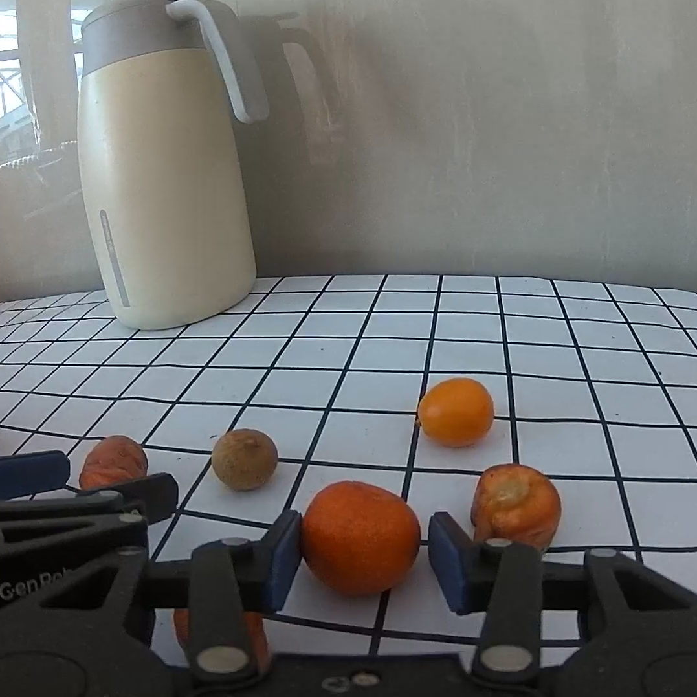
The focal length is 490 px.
Verify: width of the large orange near (x=362, y=536) > 0.7 in?
(A) Yes
(B) No
Answer:
A
Judging from the image, how far is the shrivelled orange-brown fruit near (x=516, y=504) from the cream thermos jug near (x=167, y=57)?
(A) 3 in
(B) 8 in
(C) 14 in
(D) 5 in
Answer:
C
